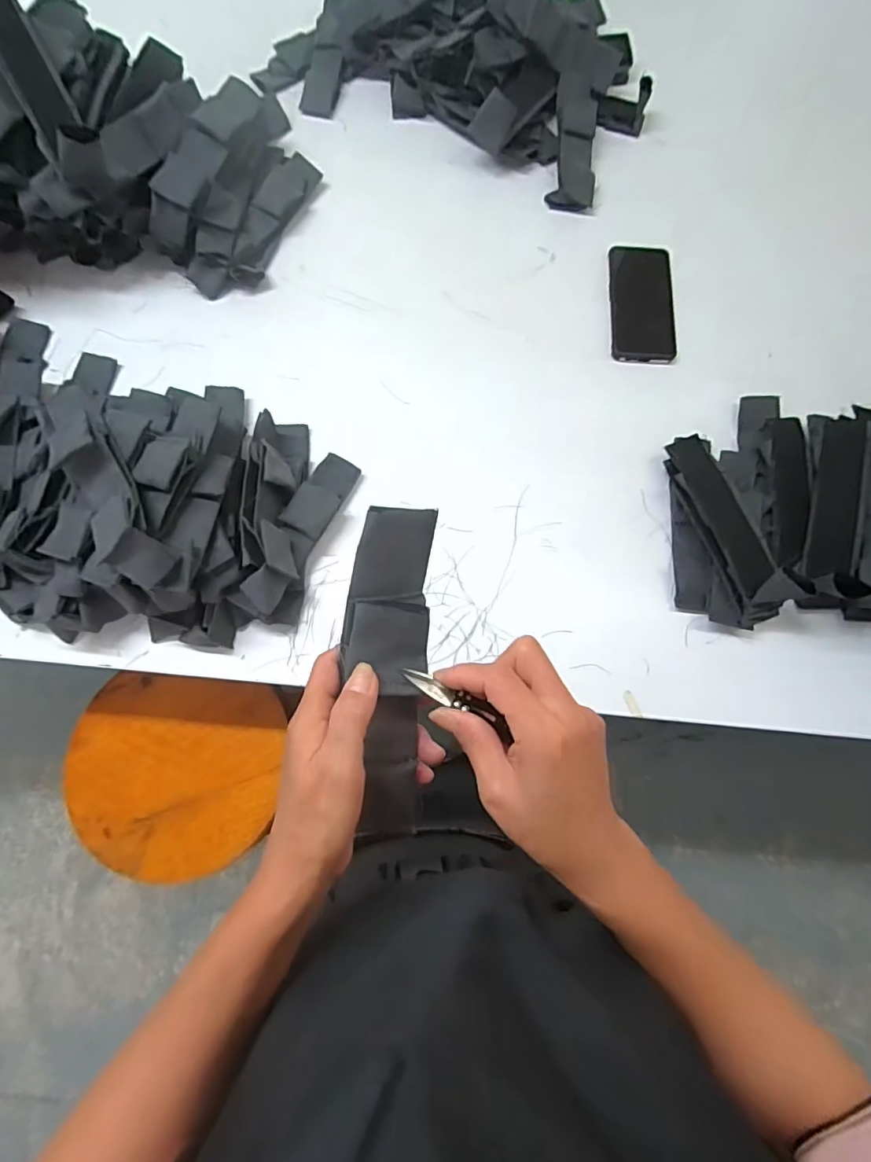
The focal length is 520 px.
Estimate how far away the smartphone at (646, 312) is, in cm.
64.8
